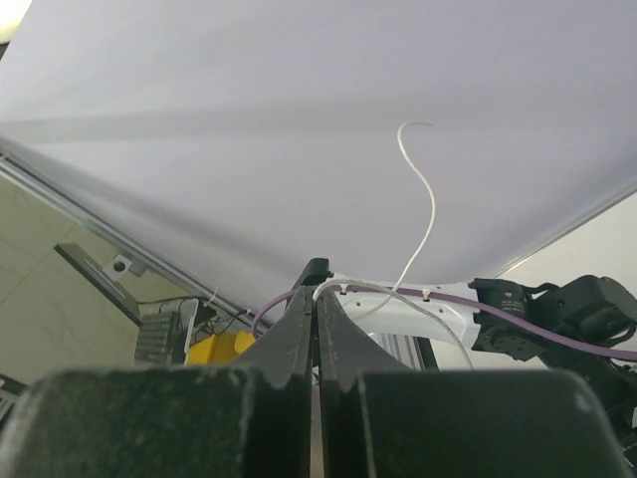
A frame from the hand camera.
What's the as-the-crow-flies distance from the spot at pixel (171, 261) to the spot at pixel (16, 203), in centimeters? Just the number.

235.5

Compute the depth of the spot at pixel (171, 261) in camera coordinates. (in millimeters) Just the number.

880

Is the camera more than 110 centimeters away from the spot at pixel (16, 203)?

Yes

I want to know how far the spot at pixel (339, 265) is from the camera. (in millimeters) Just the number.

887

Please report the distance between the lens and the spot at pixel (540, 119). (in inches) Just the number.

27.4

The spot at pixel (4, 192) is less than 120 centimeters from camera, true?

No

